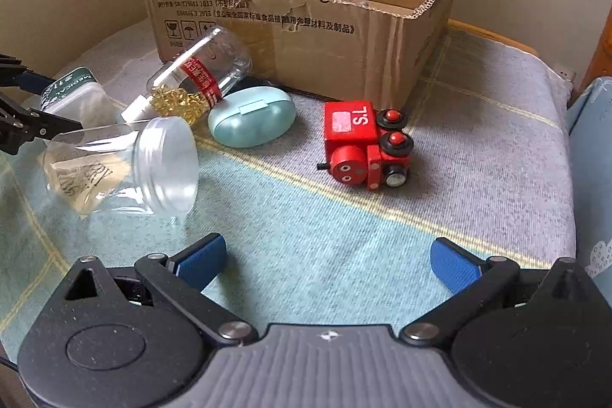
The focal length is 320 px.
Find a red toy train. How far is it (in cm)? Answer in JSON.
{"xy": [366, 142], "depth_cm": 17.1}
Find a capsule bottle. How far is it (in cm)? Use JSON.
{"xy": [191, 82], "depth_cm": 18.3}
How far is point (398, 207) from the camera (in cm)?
17.2
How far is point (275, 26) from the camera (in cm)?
20.6
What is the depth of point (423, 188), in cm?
18.3
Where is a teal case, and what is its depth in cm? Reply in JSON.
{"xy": [253, 116], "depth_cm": 19.2}
